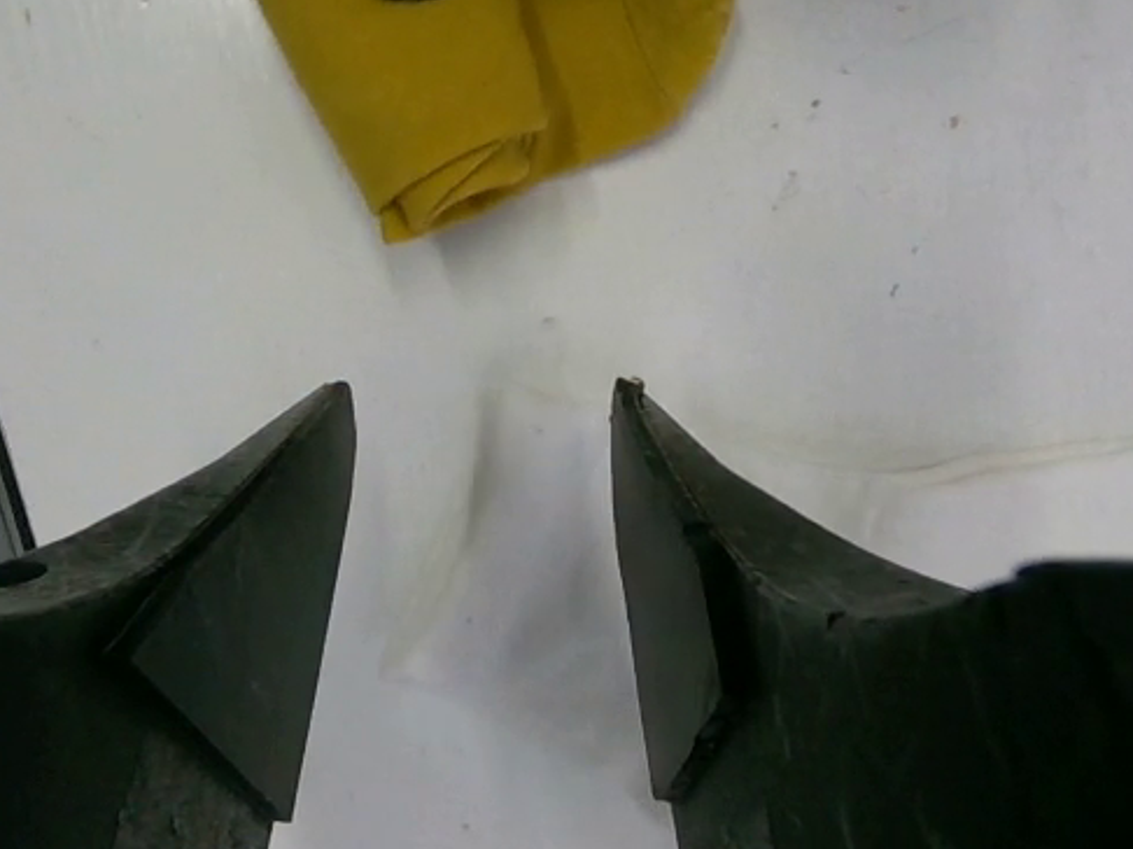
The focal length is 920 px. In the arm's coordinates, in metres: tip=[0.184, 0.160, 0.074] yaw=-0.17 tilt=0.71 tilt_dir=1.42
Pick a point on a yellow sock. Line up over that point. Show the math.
Yellow sock: at (576, 36)
Spot straight below the gripper: (496, 324)
Offset right in the picture ≈ 0.018 m
Offset up in the picture ≈ 0.065 m
Picture right, in the arm's axes = (cos(yaw), sin(yaw)) = (cos(-0.17), sin(-0.17)) = (0.986, -0.169)
Picture up, in the arm's axes = (-sin(yaw), cos(yaw)) = (0.169, 0.986)
Move = offset right × picture right + offset up × picture up = 0.018 × (0.986, -0.169) + 0.065 × (0.169, 0.986) = (0.029, 0.061) m
Goal = tip + move = (0.184, 0.160) + (0.029, 0.061) = (0.213, 0.221) m
Distance to move = √(0.029² + 0.061²) = 0.068 m
Lined up before the move (within 0.02 m)? 0.068 ≥ 0.02, so no
